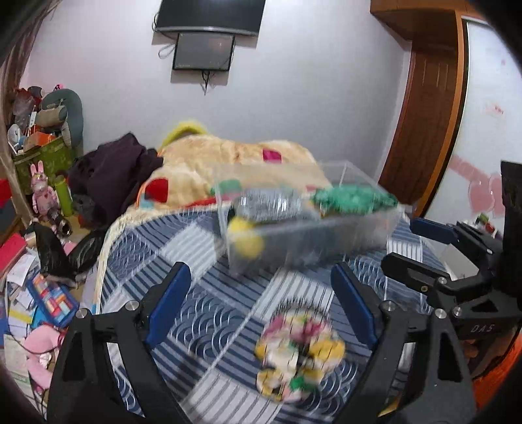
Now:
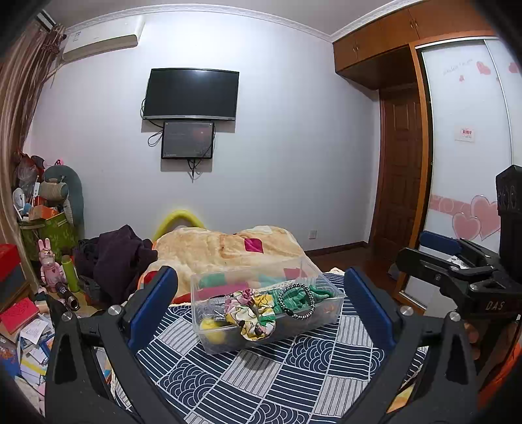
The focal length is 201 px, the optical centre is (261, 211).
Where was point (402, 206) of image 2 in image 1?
[418, 159]
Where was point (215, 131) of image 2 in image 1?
[235, 44]
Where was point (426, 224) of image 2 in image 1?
[442, 181]
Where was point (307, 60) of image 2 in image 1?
out of view
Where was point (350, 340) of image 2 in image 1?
hidden
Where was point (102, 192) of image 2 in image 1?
[104, 109]
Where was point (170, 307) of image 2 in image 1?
[178, 214]
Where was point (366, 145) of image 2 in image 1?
[391, 89]
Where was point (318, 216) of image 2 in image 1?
[332, 146]
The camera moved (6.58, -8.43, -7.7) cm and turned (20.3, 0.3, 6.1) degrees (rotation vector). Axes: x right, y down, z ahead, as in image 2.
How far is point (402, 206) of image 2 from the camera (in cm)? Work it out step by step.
Match in image 1: (418, 159)
Lens distortion: too large to triangulate
Depth ≈ 179.3 cm
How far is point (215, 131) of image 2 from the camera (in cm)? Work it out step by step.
Match in image 1: (235, 44)
Lens distortion: too large to triangulate
Depth ≈ 148.1 cm
